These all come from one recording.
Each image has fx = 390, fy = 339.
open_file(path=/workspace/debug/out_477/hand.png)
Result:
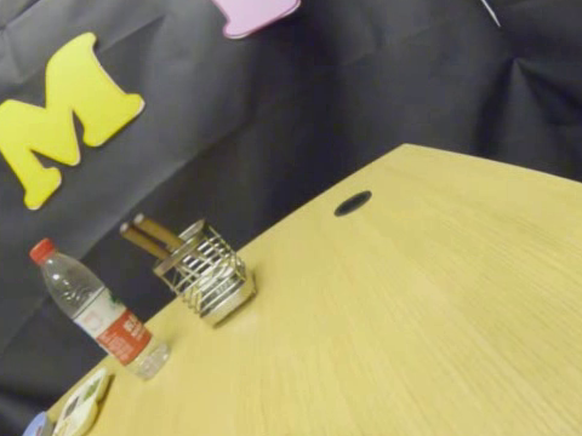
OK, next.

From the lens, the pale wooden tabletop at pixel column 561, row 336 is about 14.9 cm away.
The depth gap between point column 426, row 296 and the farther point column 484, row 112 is 50.9 cm.
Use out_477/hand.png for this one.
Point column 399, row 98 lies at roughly 76.8 cm from the camera.
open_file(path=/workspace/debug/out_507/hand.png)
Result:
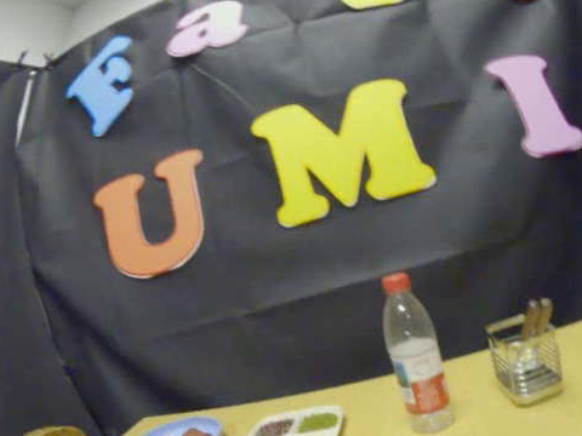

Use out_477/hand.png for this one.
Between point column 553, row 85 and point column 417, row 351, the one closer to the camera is point column 417, row 351.
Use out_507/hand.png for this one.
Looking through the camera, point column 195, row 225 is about 91.2 cm away.
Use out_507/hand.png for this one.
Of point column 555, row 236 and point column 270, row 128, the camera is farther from point column 270, row 128.
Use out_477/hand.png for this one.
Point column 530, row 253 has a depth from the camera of 22.2 cm.
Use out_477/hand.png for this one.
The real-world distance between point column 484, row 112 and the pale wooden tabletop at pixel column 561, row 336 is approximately 75.6 cm.
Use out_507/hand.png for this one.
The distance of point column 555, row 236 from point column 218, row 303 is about 79.3 cm.
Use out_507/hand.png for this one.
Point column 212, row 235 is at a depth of 90.0 cm.
